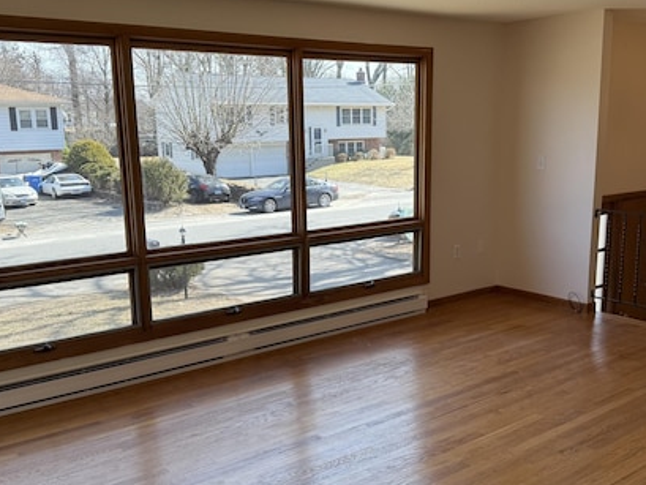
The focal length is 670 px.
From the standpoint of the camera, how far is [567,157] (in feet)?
18.2

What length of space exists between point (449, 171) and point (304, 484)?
136 inches

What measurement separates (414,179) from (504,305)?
141cm

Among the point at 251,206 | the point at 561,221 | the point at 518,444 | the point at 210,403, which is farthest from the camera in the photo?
the point at 561,221

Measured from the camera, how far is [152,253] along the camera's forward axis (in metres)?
4.35

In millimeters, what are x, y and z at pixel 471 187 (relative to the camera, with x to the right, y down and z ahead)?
(1342, -497, 6011)

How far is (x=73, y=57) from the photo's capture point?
13.0 feet

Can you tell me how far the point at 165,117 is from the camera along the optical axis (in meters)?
4.33

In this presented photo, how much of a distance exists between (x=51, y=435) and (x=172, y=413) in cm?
64

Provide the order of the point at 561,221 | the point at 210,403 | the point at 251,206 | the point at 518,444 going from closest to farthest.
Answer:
the point at 518,444
the point at 210,403
the point at 251,206
the point at 561,221

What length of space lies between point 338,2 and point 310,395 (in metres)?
2.70

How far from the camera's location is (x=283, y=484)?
307 centimetres

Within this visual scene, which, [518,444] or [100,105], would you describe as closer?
[518,444]

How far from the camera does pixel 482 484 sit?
2.99 meters

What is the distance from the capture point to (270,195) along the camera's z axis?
4871 mm

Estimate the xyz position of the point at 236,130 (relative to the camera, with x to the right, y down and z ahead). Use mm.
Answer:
(-594, -770, 4659)

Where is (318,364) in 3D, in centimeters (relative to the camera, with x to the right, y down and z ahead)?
(-3, 84, 462)

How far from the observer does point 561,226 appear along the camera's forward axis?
570 cm

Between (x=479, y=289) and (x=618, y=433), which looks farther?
(x=479, y=289)

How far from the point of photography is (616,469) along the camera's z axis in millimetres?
3073

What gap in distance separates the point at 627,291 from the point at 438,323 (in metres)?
2.18

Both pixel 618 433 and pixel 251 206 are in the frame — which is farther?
pixel 251 206

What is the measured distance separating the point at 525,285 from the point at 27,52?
4.43m
